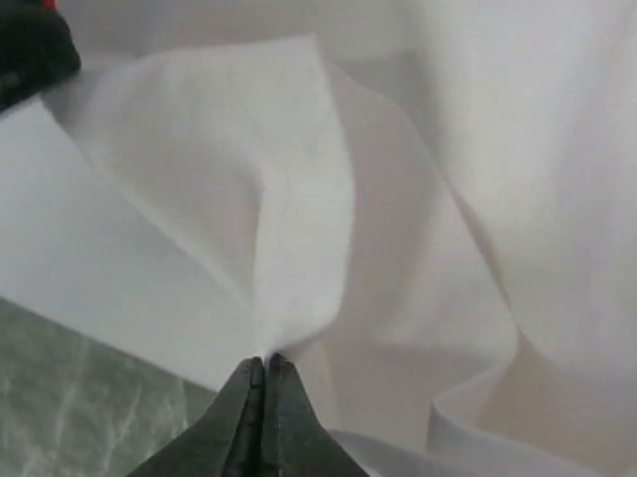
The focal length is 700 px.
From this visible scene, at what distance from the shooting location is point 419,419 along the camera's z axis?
0.17 m

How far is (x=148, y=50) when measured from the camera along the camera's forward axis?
0.20 meters

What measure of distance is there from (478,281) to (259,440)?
0.08 metres

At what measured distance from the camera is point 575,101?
0.478 ft

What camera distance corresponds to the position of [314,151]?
0.515 feet

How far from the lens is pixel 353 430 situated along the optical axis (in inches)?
6.85

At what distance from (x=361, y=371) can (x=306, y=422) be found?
0.225 feet

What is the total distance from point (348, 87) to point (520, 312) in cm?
6.6

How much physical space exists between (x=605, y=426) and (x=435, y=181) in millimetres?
69

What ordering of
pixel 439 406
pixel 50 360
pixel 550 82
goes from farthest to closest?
pixel 50 360 > pixel 439 406 > pixel 550 82

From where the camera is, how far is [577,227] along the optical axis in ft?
0.50

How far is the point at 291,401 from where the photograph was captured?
0.372ft

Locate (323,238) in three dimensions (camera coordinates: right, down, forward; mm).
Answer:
(1, 0, 156)

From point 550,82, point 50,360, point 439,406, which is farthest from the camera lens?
point 50,360

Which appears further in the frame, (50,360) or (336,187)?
(50,360)

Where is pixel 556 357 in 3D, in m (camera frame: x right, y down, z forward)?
(0.055, 0.028, 0.162)

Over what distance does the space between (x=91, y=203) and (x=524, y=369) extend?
0.498ft

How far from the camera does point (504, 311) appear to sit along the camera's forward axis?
15.9 cm

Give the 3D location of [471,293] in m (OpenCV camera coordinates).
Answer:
(0.035, 0.013, 0.161)

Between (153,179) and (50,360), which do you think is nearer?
(153,179)

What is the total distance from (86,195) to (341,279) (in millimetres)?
122

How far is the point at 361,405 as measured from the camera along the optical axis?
6.82 inches

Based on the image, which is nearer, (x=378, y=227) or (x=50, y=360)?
(x=378, y=227)
